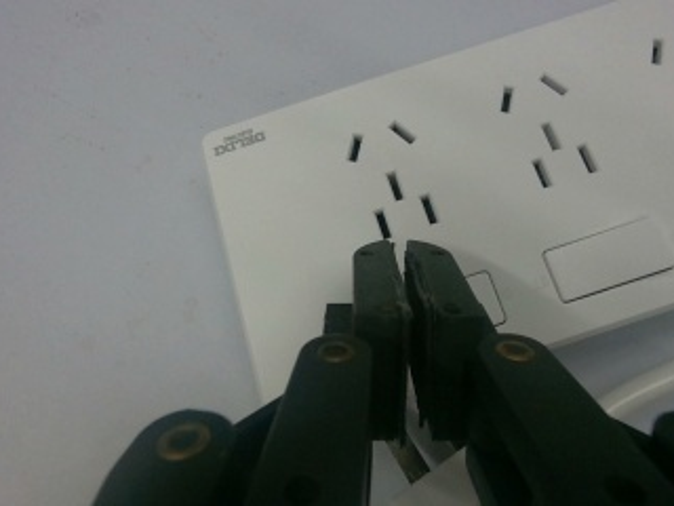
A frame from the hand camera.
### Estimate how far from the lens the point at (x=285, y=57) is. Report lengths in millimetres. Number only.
166

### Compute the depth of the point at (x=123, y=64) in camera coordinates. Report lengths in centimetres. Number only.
17.5

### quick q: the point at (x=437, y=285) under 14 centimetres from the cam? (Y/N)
Y

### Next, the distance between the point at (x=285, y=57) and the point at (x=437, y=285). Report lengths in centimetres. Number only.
12.0

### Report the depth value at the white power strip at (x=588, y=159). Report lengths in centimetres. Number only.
11.9

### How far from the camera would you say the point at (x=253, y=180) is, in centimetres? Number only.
12.8

